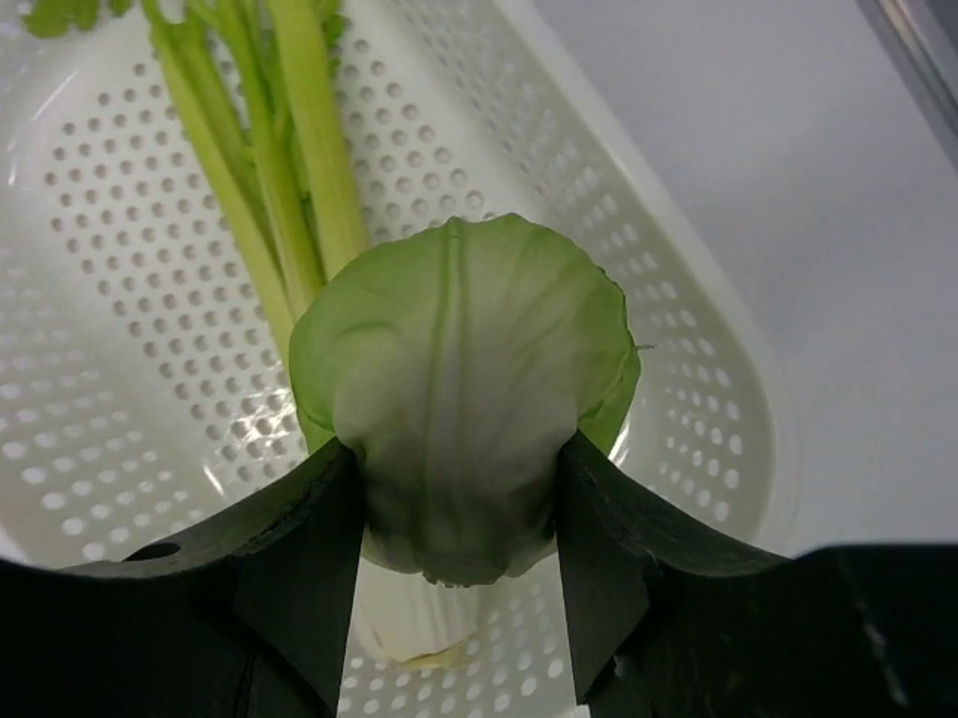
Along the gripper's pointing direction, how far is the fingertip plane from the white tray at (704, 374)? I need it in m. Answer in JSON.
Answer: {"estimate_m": 0.051}
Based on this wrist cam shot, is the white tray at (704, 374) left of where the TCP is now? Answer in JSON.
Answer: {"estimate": false}
